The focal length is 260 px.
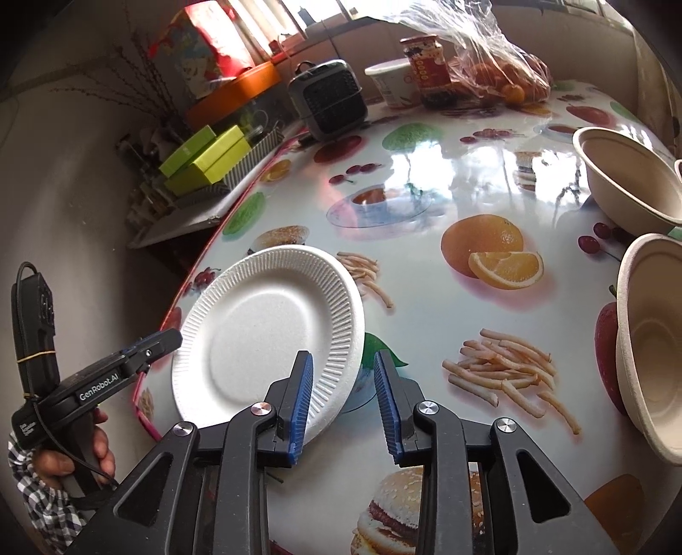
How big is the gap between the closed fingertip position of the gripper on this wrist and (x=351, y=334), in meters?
0.032

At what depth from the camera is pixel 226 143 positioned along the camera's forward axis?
49.1 centimetres

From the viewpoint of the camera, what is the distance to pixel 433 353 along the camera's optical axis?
0.146m

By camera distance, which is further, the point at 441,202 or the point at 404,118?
the point at 404,118

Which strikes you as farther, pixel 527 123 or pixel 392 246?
pixel 527 123

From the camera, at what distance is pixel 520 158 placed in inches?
7.96

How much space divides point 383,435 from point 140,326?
1156 mm

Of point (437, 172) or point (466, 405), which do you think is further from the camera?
point (437, 172)

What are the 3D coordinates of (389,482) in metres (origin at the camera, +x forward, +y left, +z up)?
(0.113, -0.027, -0.104)

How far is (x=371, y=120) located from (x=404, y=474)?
1.644 feet

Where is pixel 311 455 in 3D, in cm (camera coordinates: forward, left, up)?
(13.9, 1.8, -10.2)

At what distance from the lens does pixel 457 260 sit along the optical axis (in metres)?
0.173

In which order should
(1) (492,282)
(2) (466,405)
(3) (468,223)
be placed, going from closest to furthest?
(2) (466,405), (1) (492,282), (3) (468,223)

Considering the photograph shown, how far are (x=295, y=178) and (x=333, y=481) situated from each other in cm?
37.6

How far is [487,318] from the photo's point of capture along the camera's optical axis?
0.142 m

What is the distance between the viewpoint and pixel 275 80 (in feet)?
1.800

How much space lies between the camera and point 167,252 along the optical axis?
0.932 meters

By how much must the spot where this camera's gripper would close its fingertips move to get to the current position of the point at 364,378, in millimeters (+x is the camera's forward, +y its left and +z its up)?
(26, -14, -17)

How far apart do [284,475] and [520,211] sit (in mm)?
260

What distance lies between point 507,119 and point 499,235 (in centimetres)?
24.2

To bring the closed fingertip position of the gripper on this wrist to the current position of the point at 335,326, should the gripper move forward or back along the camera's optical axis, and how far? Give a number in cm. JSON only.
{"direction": "forward", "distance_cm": 4.0}

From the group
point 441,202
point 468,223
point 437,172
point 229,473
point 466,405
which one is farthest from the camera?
point 437,172

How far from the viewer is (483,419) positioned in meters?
0.112

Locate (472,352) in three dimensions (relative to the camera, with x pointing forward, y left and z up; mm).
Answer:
(135, -76, -36)

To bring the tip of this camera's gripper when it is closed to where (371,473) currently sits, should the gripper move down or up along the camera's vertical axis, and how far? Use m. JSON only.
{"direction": "down", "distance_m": 0.065}

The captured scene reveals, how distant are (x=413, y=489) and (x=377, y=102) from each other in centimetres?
63.5

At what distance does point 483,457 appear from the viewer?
5.7 cm
